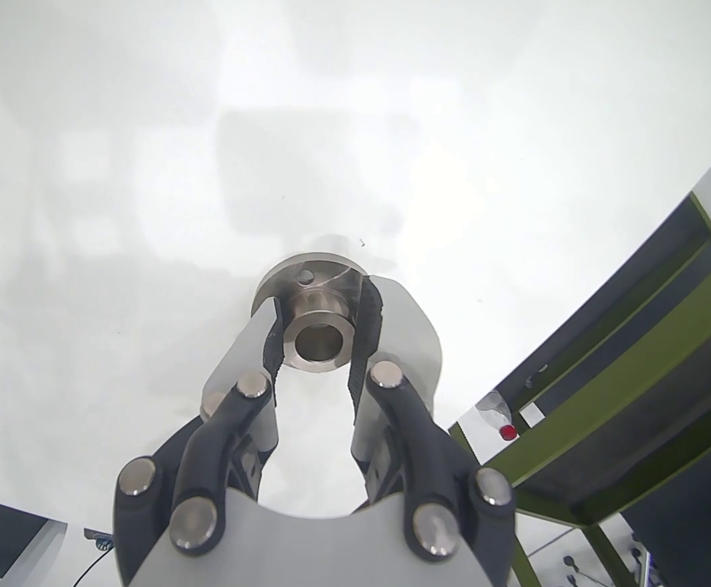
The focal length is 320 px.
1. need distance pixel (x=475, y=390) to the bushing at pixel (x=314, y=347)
Roughly 10.2 centimetres
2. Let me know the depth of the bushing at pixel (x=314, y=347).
Roughly 12.4 centimetres
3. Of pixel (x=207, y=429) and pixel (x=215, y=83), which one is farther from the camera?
Pixel (x=215, y=83)
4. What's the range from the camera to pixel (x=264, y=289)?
Roughly 12.6 centimetres
